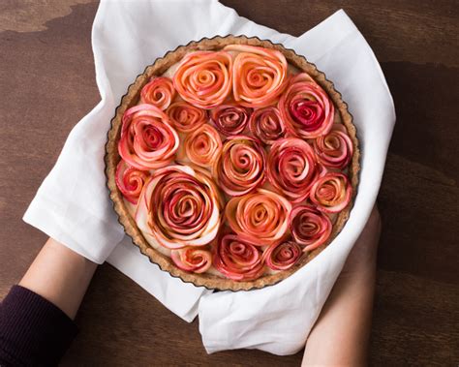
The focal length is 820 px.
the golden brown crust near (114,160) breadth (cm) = 24.5
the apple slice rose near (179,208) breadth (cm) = 7.8
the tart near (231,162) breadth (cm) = 24.1
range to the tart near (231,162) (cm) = 77.7
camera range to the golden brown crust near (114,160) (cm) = 79.8
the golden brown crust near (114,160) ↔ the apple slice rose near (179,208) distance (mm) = 83
